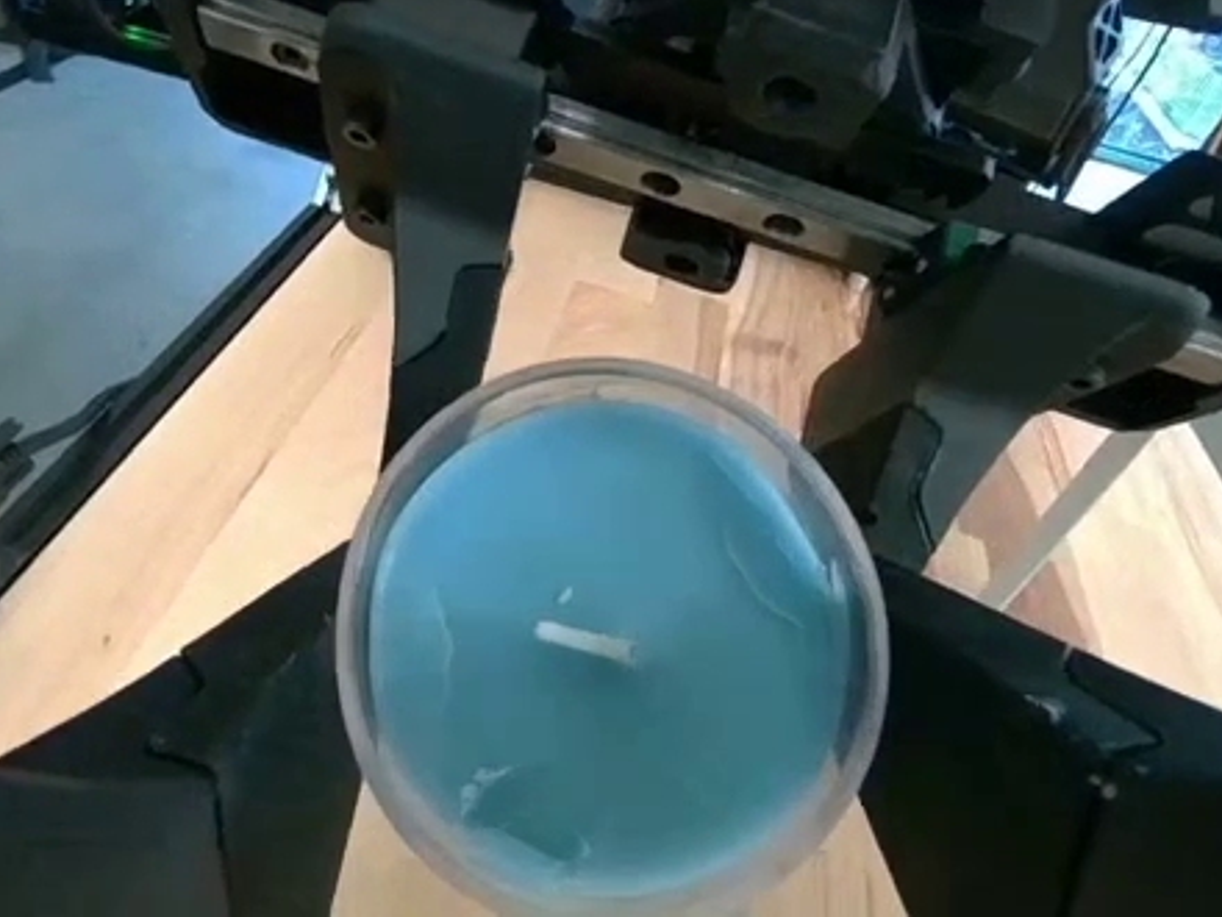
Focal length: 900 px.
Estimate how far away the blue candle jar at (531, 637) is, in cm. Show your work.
Actual size ~ 5.0 cm
Edge pixels: (340, 637), (884, 637)
Size in pixels = 884 - 340 = 544 px
Depth = focal length * actual size / size in pixels = 900 * 5.0 / 544 = 8.3 cm
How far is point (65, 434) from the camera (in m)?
0.342
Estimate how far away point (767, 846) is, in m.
0.079
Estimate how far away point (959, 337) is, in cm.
12.2
